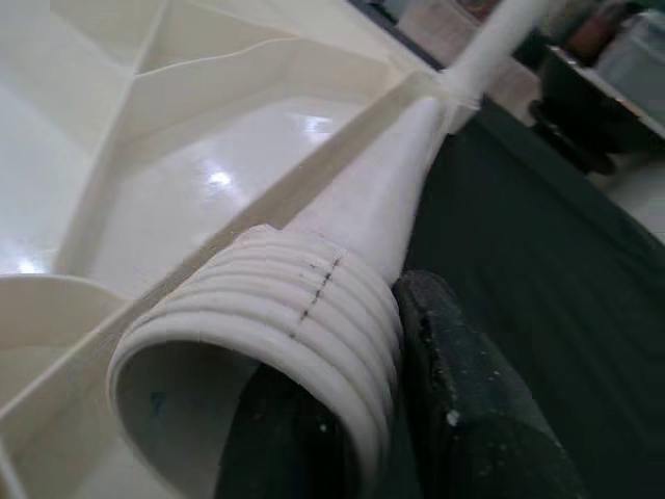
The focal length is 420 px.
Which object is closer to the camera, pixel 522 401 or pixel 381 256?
pixel 522 401

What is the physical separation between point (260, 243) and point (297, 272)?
14 mm

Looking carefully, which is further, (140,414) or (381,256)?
(381,256)

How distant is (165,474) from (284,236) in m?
0.05

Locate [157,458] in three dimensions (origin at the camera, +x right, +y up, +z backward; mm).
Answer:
(-30, -37, -72)

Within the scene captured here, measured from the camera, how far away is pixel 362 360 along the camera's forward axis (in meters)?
0.06

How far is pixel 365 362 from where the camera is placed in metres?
0.06

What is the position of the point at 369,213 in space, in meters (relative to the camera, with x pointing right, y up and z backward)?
(0.010, 0.009, -0.120)

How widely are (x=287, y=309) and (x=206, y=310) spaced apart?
0.01 meters

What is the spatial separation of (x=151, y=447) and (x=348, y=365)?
39 mm

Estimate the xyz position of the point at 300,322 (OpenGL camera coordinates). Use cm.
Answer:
(-0.5, -1.1, -6.1)

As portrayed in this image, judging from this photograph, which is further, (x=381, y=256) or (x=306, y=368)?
(x=381, y=256)

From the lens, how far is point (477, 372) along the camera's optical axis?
61 mm

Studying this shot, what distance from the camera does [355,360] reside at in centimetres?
6.2

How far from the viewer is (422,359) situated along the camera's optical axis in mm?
66

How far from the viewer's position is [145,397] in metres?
0.07

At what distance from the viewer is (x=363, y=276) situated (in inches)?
3.14

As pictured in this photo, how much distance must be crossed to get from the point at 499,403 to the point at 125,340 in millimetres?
55

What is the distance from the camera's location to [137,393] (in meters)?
0.07

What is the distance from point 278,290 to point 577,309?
402 mm

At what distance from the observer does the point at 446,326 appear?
6.9 centimetres
